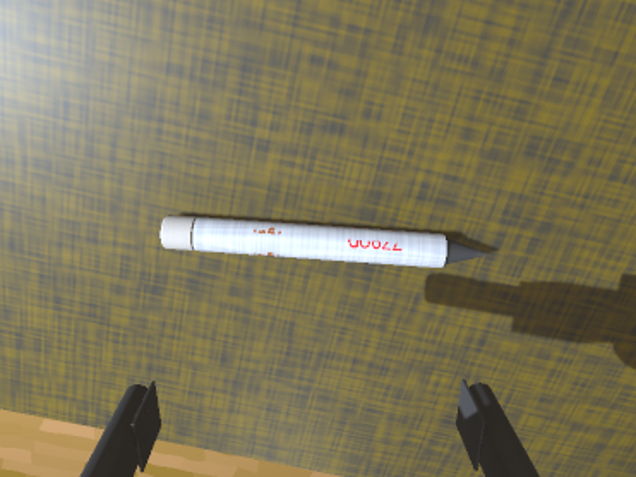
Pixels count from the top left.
Query: The marker located at column 312, row 241 or the spot at column 79, row 313, which one's closer?
Result: marker located at column 312, row 241
Query: Say the depth of the spot at column 21, row 93. In millimeters, please. Just the number.
Result: 186
Query: Judging from the image, how far is the marker located at column 312, row 241 from the spot at column 79, row 129 (millimeters)? Just the number.
Result: 115
Query: What's the as-the-crow-flies distance from the spot at column 510, row 244 to the spot at column 177, row 259 (millimeters)? Just the number.
Result: 160
Query: How far does the camera sit from the spot at column 199, row 450 (millimeters)? Just the number.
Result: 1518
Query: I want to know how far the spot at column 510, row 244 is from the camera. In millimeters, please. Just the number.
Result: 211
Query: How far apart are the spot at column 21, row 93 and the spot at column 199, row 450 in real space, point to point (millimeters)? Just the number.
Result: 1567
Query: If you measured straight from the spot at column 479, row 364 to the spot at column 79, row 313 with a ruler, what would you get (millimeters)? Just the number.
Result: 211
